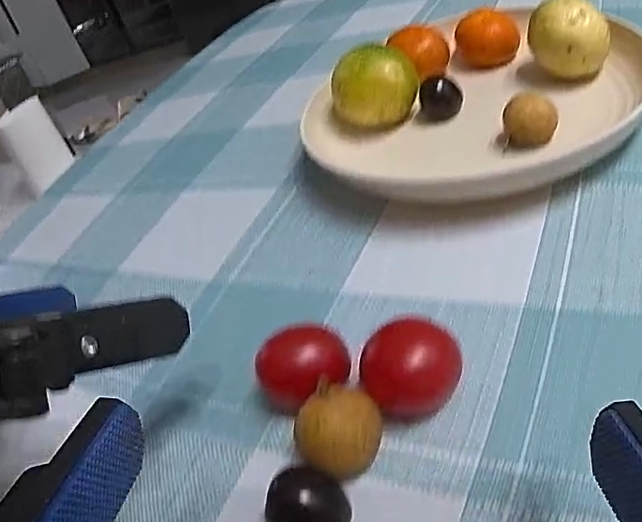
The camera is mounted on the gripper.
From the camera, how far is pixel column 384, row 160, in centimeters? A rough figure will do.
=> Maybe 30 cm.
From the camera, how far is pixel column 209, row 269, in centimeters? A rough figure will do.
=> Maybe 30 cm.
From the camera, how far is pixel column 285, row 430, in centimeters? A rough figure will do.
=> Maybe 20 cm.
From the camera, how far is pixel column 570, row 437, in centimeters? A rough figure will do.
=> Maybe 16 cm.
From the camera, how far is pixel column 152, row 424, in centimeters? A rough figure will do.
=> Maybe 23 cm.
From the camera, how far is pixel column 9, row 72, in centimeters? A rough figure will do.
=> Maybe 175 cm.
